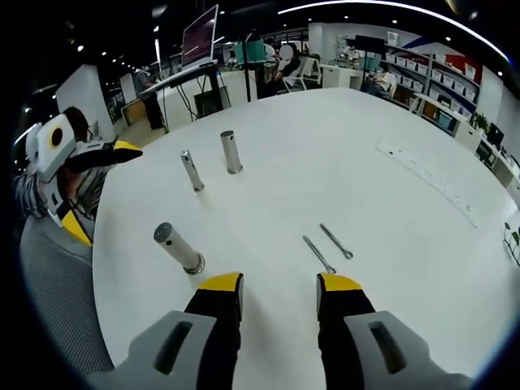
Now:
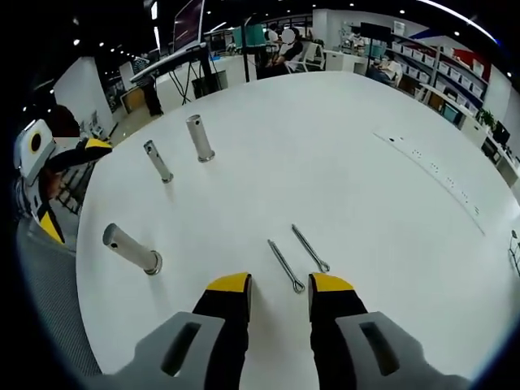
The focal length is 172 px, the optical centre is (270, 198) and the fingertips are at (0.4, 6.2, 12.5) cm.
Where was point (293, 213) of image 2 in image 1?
[319, 215]
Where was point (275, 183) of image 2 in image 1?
[299, 191]
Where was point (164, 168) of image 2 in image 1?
[197, 178]
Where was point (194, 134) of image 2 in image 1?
[226, 148]
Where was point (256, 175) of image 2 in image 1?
[282, 185]
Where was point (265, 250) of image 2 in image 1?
[301, 245]
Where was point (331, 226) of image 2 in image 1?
[350, 224]
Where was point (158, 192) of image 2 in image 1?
[190, 200]
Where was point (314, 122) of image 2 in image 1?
[323, 138]
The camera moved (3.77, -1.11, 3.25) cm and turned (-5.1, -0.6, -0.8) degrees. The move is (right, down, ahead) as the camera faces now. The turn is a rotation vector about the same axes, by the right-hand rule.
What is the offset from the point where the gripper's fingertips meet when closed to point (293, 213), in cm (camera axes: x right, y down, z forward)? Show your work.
Same point in image 1: (319, 215)
Lens distortion: small
Without the rotation = (319, 215) rotated by (5.1, 0.6, 0.8) degrees = (321, 200)
Shift in x = 321 - 293 = 28 px
Pixels from centre = 321 - 270 = 51 px
Depth = (focal length * move right - pixels from centre * move ahead) / shift = (172 * 3.77 - 51 * 3.25) / 28 = (648.44 - 165.75) / 28 = 482.69 / 28 = 17.2 cm
Right of the camera = (x - centre x) * depth / focal length = (293 - 270) * 17.2 / 172 = 2.3 cm
Down from the camera = (y - centre y) * depth / focal length = (213 - 198) * 17.2 / 172 = 1.5 cm
From the fingertips = (right, down, depth) - fingertips = (2.3, 1.5, 17.2) - (0.4, 6.2, 12.5) = (1.9, -4.7, 4.7) cm
Would the fingertips close on that exact spot? no
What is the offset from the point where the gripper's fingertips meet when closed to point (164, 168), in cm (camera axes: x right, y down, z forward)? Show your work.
Same point in image 1: (197, 178)
Lens distortion: too large to triangulate
Depth by eye ~ 18.9 cm
Right of the camera ~ -13.6 cm
Down from the camera ~ -3.9 cm
From the fingertips = (right, down, depth) - fingertips = (-13.6, -3.9, 18.9) - (0.4, 6.2, 12.5) = (-14.0, -10.1, 6.4) cm
Would the fingertips close on that exact spot? no
